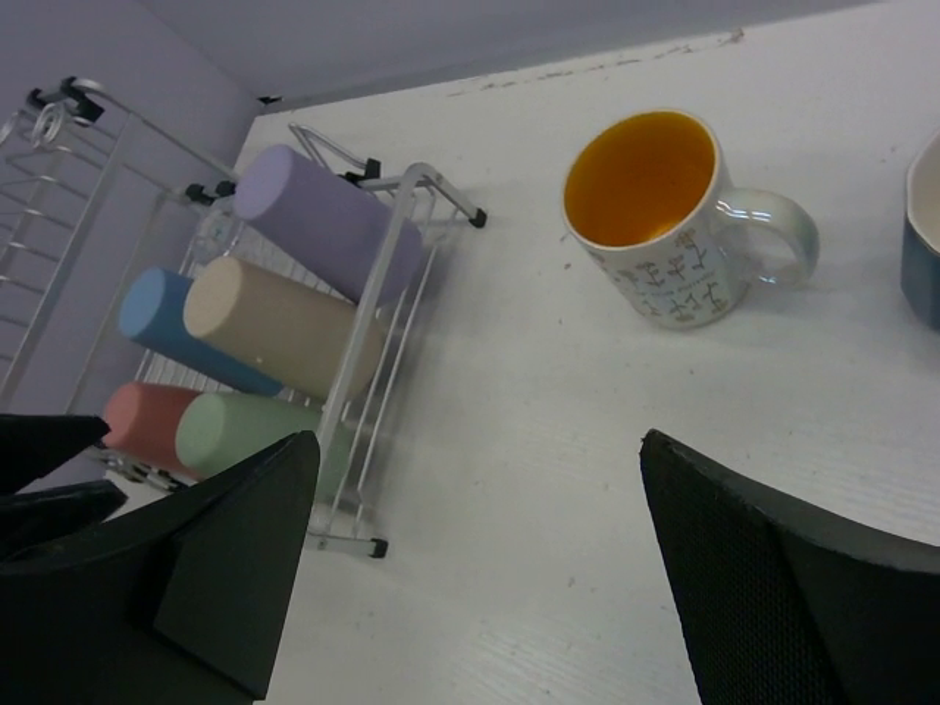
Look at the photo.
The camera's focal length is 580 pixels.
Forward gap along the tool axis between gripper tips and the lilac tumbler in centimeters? 25.5 centimeters.
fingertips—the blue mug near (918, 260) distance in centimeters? 22.0 centimeters.
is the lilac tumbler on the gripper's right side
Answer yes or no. No.
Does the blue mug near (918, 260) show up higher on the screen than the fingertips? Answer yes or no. Yes.
